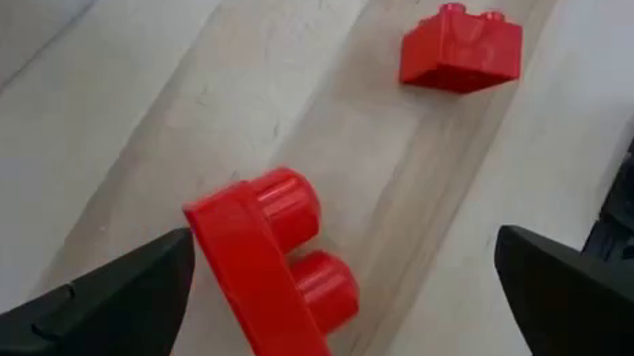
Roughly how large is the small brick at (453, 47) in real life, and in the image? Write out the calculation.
Real span ~ 4.1 cm
Endpoints: (402, 38), (521, 59)
Apparent span = sqrt((521 - 402)**2 + (59 - 38)**2) = 121 px
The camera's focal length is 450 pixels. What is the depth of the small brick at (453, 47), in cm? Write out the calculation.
Distance = focal length * real span / apparent span = 450 * 4.1 / 121 = 15.2 cm
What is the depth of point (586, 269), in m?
0.080
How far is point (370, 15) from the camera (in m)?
0.164
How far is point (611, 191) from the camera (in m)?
0.195
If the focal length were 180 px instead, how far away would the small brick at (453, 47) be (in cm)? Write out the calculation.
Distance = focal length * real span / apparent span = 180 * 4.1 / 121 = 6.1 cm
